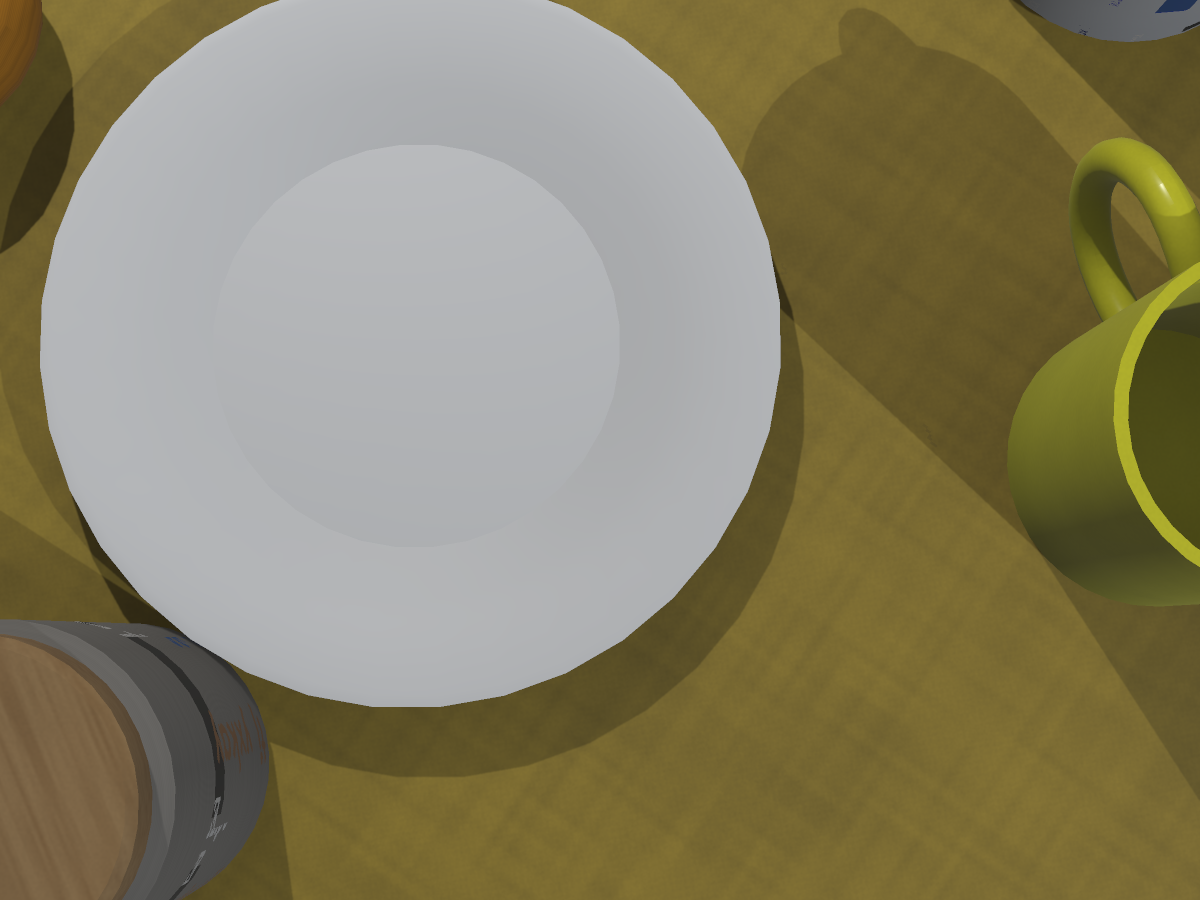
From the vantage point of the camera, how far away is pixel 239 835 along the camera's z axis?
1.491 feet

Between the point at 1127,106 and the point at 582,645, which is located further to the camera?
the point at 1127,106

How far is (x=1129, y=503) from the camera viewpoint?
39.3 centimetres

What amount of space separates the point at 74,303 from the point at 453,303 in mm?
95

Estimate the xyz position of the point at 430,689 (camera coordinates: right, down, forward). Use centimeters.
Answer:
(-4.2, 5.9, 46.5)

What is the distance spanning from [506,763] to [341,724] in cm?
4.3

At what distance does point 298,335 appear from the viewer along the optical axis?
48.9cm

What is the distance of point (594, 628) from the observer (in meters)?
0.467

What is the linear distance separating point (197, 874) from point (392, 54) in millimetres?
210

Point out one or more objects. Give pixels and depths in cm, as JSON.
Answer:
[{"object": "plate", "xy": [410, 345], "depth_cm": 48.9}]

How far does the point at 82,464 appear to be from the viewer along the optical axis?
18.53 inches

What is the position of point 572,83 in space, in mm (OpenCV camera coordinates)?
(-7, -94, 485)

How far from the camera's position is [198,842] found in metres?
0.400

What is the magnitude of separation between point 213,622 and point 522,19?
0.559 ft

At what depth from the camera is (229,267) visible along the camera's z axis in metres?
0.490

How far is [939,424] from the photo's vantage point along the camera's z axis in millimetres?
491
